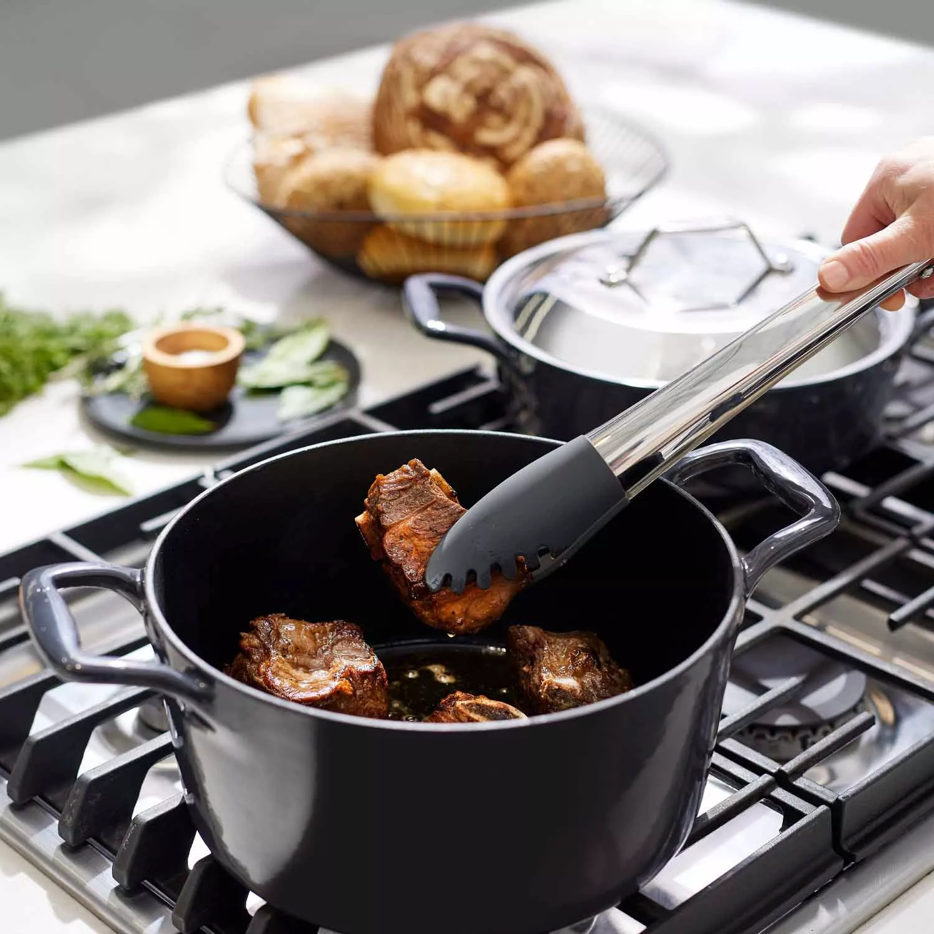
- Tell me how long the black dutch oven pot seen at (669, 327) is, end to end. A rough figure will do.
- About 0.3 m
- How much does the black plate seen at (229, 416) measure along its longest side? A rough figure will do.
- About 0.2 m
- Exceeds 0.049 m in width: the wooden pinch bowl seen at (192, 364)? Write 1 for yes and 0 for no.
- 1
